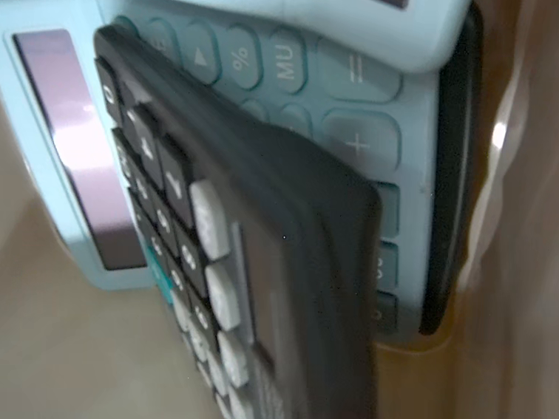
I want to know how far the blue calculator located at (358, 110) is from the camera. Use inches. 5.5 in or so.
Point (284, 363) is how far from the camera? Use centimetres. Roughly 8.1 cm.
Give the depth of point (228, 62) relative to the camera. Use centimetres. It's roughly 14.3 cm from the lens.
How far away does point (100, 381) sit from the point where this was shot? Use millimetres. Estimated at 198 mm.
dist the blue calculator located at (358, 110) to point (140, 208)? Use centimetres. I get 7.5 cm.
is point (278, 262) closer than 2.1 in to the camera nope
